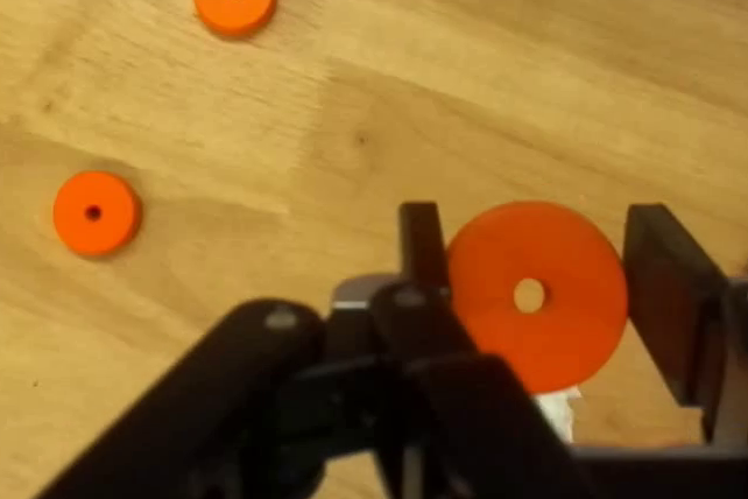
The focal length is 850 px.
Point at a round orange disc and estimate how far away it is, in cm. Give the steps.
Pixel: (97, 208)
Endpoints: (53, 213), (140, 213)
Size in pixels = 140 - 53 = 87 px
Actual size ≈ 3.8 cm
Depth = focal length * actual size / size in pixels = 850 * 3.8 / 87 = 37.1 cm
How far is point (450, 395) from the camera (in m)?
0.10
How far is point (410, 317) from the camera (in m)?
0.12
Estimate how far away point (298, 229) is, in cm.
38.6
